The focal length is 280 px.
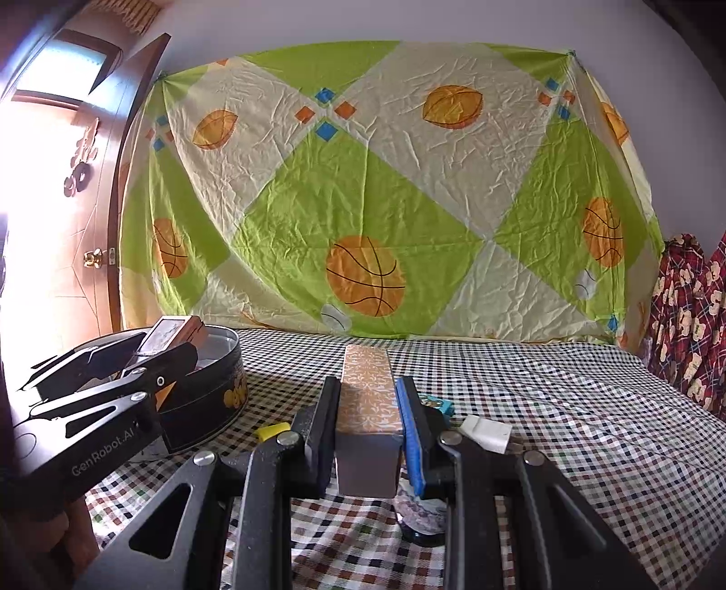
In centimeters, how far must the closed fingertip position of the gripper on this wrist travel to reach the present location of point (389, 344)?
41.0

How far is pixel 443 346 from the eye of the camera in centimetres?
52.9

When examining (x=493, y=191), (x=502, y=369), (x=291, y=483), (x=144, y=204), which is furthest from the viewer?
(x=144, y=204)

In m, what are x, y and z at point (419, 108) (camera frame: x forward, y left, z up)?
(0.457, -0.110, 0.422)

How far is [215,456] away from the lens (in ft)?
0.20

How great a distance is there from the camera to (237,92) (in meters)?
0.48

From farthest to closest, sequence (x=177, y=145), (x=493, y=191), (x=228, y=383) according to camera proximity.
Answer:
1. (x=177, y=145)
2. (x=493, y=191)
3. (x=228, y=383)

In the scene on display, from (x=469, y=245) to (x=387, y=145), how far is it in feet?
0.84

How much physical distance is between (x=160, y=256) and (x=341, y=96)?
589mm

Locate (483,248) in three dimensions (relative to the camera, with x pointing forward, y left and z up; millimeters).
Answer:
(496, -227, 123)

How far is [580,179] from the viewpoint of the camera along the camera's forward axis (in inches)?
16.91

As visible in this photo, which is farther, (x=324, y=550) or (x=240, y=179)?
(x=240, y=179)

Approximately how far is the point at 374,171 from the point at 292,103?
0.27 meters

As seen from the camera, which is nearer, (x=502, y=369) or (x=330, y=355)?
(x=502, y=369)

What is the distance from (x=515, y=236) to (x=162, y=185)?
0.87m

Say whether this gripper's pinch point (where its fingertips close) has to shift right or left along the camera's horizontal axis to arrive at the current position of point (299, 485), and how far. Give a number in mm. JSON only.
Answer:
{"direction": "left", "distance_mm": 19}

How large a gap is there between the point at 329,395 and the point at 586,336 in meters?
0.63

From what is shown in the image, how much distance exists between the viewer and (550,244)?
0.47 m

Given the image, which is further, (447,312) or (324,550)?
(447,312)

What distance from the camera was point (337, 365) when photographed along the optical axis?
43.5cm

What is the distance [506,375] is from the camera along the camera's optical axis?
0.38 metres

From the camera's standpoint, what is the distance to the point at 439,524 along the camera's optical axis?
0.388 feet

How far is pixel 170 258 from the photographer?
576mm

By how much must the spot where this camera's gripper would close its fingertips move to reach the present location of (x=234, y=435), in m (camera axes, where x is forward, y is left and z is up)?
(0.098, 0.128, -0.082)

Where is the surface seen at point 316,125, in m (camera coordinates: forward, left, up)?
(0.486, 0.105, 0.396)

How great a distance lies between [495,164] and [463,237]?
0.17 m

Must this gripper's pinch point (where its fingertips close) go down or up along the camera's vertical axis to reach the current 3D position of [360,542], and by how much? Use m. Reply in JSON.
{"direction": "down", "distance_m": 0.102}
